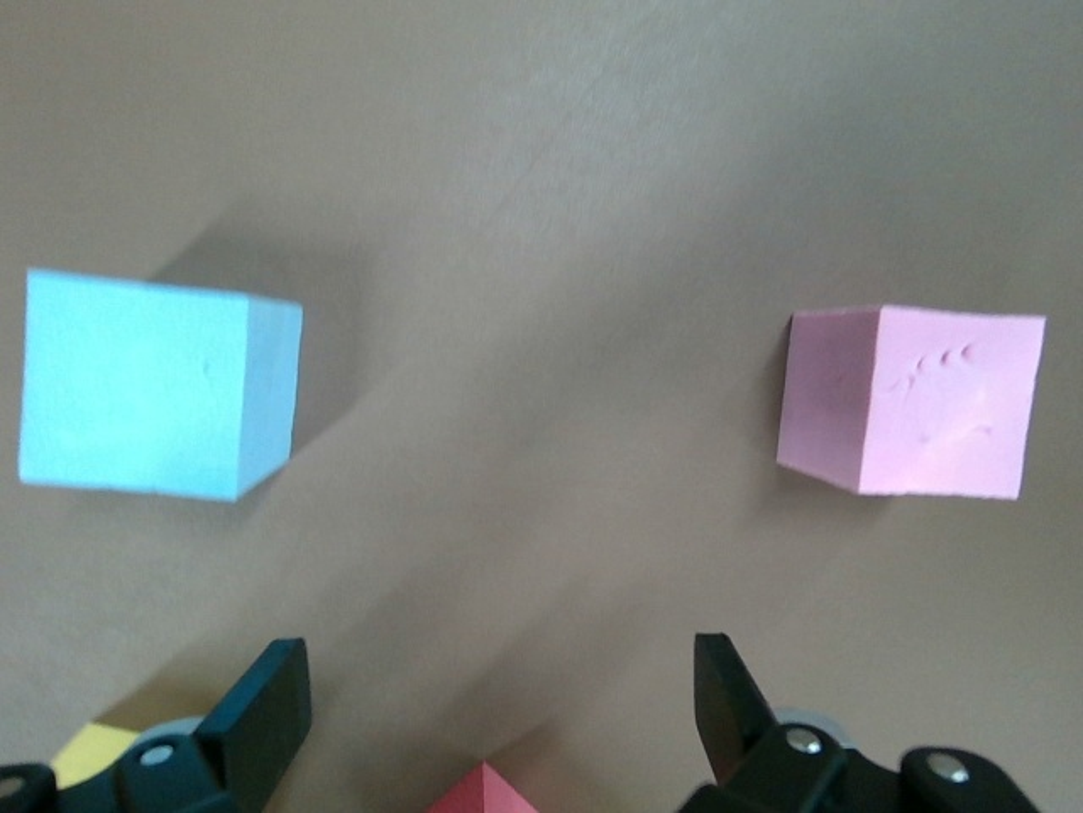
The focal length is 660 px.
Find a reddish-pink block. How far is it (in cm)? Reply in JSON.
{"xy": [907, 398], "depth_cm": 21.4}
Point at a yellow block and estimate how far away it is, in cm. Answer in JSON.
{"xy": [98, 744], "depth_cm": 24.3}
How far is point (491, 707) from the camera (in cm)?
27.1
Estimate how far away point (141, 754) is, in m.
0.102
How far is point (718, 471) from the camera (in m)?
0.271
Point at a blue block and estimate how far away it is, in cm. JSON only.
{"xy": [159, 388], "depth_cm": 18.7}
